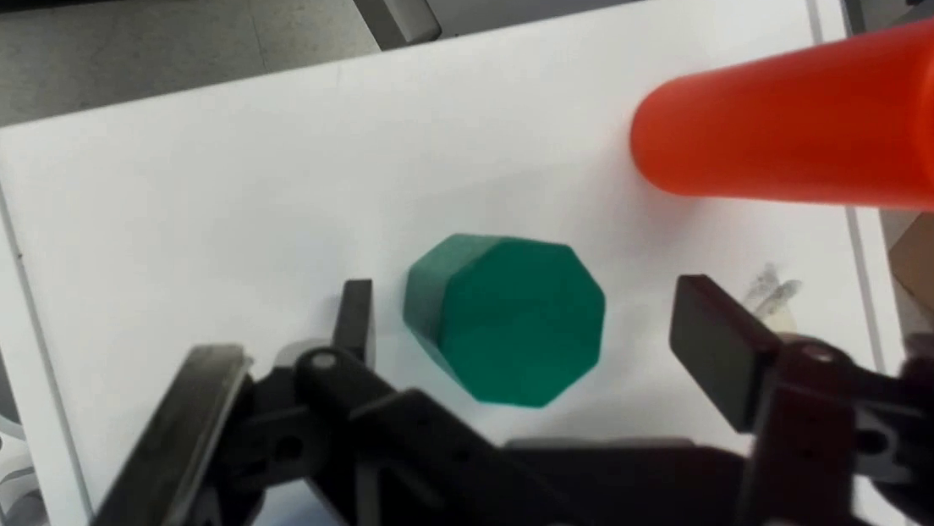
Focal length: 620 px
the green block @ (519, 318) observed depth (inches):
6
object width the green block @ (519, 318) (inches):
2
